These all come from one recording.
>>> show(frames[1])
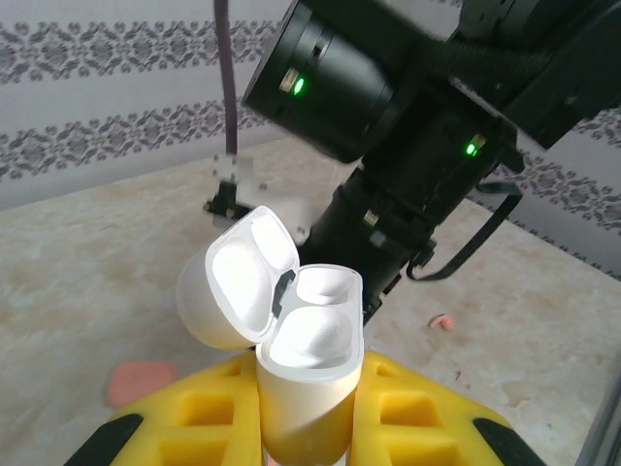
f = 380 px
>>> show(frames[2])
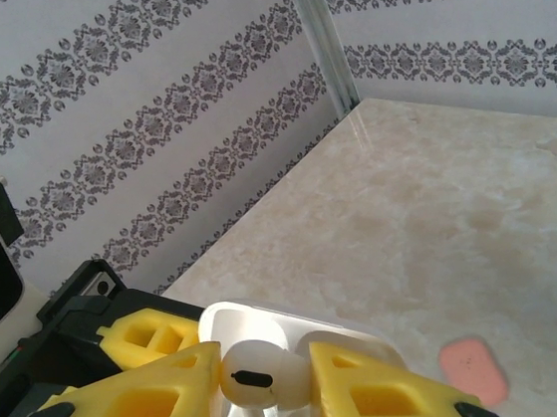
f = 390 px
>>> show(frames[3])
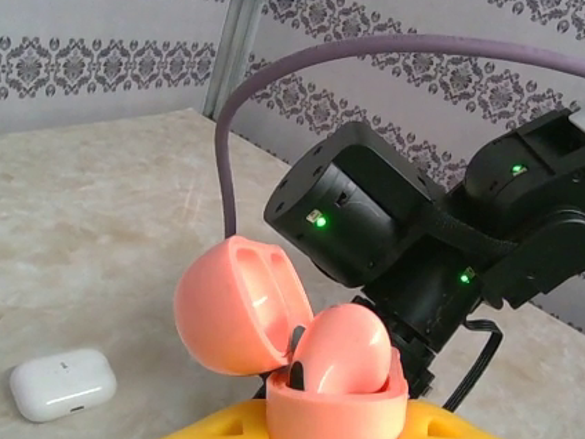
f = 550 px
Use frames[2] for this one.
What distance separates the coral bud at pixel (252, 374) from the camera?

0.082 m

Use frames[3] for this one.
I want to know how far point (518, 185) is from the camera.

0.252 m

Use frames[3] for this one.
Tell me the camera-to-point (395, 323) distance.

0.283 m

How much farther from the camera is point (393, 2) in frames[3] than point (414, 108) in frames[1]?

0.573 m

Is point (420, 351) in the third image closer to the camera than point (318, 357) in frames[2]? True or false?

false

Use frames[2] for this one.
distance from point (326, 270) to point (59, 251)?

0.408 m

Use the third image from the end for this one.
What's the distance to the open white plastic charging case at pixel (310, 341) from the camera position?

0.081 m

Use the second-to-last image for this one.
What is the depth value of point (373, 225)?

0.552 m

